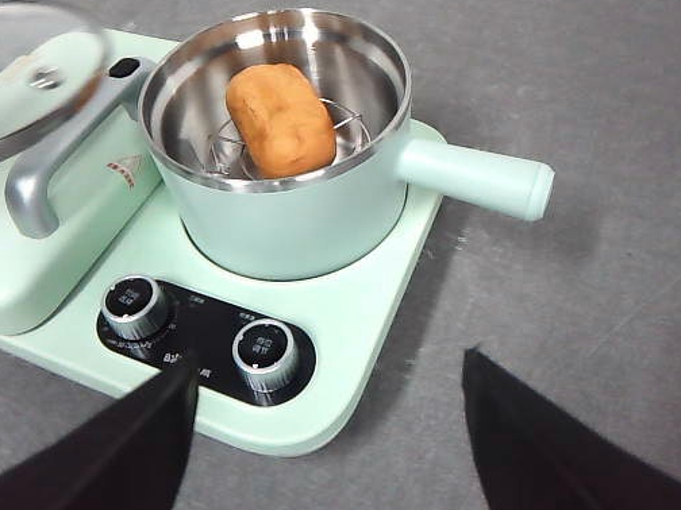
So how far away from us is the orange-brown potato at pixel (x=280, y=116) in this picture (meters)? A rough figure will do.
about 0.34 meters
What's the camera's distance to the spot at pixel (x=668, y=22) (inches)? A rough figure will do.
about 23 inches
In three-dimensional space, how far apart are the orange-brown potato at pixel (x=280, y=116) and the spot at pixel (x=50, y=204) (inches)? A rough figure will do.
about 6 inches
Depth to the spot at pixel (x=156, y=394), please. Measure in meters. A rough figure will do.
about 0.10 meters
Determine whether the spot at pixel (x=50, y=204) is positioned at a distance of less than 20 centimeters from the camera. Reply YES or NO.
NO
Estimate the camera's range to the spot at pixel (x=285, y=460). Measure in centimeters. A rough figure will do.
about 36 centimeters
